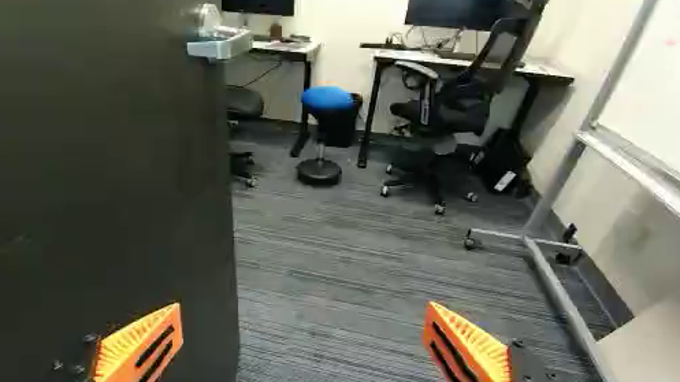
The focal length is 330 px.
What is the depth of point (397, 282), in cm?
152.1
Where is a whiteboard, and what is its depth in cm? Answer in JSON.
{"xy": [662, 106], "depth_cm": 100.8}
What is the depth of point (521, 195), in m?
2.27
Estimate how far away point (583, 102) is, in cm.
185.9
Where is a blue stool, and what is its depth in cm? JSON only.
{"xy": [331, 106], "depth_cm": 190.1}
